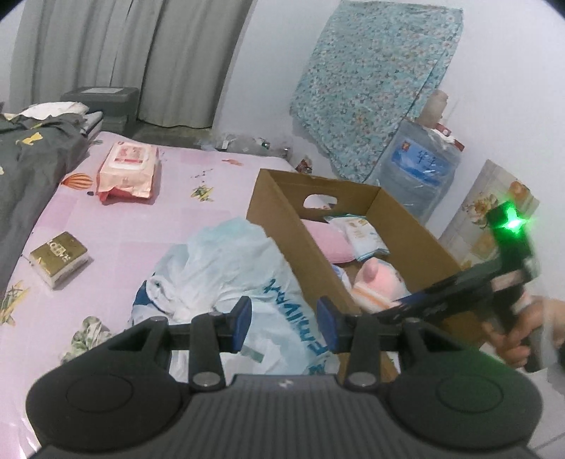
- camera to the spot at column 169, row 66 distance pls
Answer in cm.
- The camera is 179.6 cm from the spot at column 169, row 66.
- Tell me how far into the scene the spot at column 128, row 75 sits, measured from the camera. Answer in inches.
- I'd say 67.0 in.
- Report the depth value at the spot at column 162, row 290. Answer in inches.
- The camera is 9.2 in from the spot at column 162, row 290.
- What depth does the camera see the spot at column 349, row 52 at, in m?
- Estimated at 1.381 m.
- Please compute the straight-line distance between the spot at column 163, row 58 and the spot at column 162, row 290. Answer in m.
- About 2.421 m.
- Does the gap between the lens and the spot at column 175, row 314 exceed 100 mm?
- yes
